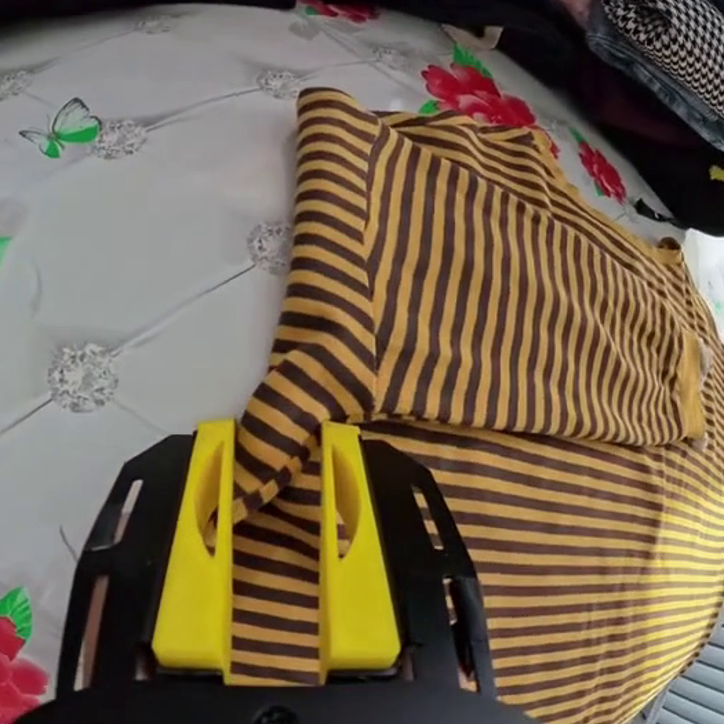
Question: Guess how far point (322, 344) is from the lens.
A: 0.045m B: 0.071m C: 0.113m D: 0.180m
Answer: D

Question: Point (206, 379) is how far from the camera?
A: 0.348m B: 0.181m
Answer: B

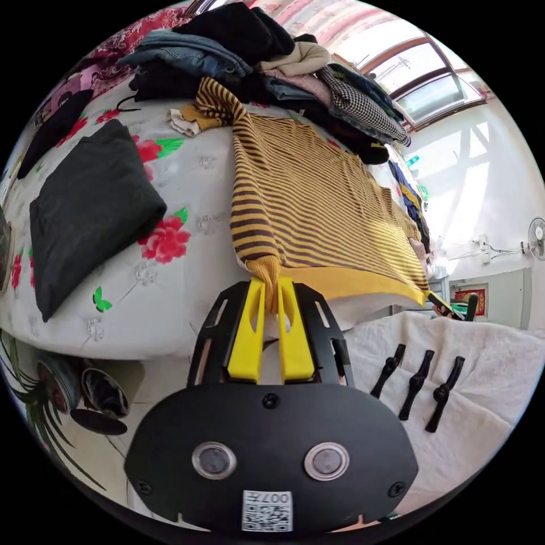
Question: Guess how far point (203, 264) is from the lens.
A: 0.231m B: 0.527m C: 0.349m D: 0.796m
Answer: A

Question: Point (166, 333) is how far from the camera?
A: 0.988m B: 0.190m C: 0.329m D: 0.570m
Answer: B

